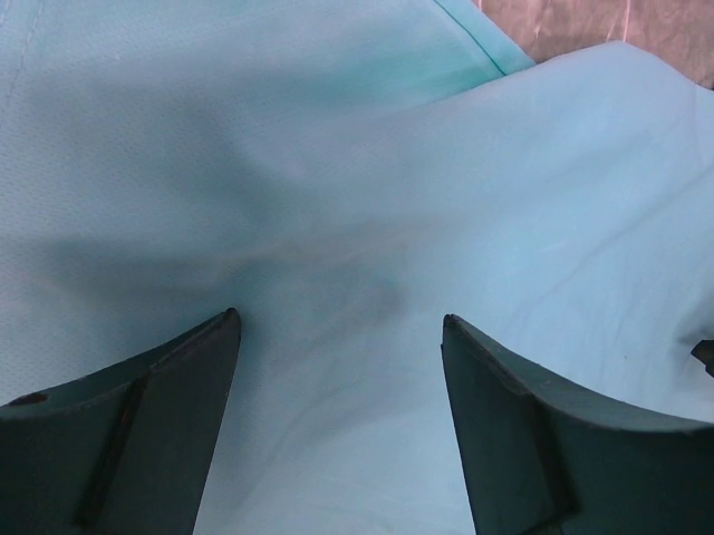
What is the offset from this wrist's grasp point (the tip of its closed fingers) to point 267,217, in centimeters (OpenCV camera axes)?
(-2.4, -3.6, 0.0)

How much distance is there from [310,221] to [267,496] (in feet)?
0.379

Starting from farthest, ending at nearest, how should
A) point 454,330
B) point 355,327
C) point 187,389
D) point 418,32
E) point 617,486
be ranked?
point 355,327, point 418,32, point 454,330, point 187,389, point 617,486

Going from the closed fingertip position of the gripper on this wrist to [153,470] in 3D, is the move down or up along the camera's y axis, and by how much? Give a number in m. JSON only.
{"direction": "down", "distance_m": 0.024}

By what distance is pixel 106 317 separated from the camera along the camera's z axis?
5.30 inches

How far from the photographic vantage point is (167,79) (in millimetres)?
125

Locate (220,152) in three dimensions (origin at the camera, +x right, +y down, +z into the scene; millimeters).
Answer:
(-43, -37, 137)

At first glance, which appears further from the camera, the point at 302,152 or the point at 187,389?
the point at 302,152

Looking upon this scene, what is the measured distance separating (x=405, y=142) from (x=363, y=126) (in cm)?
1.9

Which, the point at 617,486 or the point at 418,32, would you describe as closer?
the point at 617,486

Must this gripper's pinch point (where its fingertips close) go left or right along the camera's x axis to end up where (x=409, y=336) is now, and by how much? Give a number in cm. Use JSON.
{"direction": "right", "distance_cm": 3.0}

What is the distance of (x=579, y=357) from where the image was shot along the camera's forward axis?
0.875 feet

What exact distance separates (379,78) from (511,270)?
0.115 m

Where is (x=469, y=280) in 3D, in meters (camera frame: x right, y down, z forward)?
(0.054, 0.005, 0.206)

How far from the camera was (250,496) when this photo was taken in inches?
6.92

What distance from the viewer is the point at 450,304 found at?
0.204m

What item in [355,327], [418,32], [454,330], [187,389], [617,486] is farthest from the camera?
[355,327]

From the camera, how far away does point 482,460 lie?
0.333 feet

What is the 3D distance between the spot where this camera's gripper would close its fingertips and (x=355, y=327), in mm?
33

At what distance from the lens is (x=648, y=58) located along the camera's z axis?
219 mm

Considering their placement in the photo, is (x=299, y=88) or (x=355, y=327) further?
(x=355, y=327)

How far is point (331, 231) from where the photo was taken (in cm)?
16.4

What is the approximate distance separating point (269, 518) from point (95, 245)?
0.430ft

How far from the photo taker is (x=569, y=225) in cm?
23.3

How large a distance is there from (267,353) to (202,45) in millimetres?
104

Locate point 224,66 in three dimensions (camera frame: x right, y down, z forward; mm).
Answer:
(-39, -62, 131)

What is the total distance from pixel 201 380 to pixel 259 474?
0.080 m
